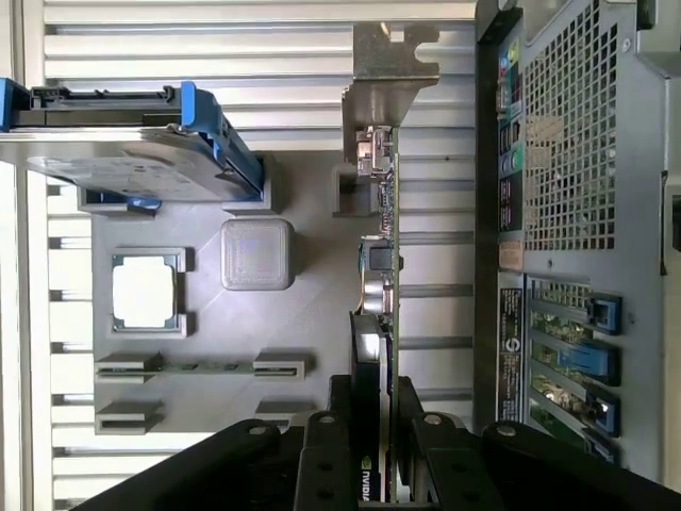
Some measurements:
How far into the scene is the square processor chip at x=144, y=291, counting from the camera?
11.5 in
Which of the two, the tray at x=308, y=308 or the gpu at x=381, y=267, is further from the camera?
the tray
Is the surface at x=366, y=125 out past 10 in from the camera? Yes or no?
no
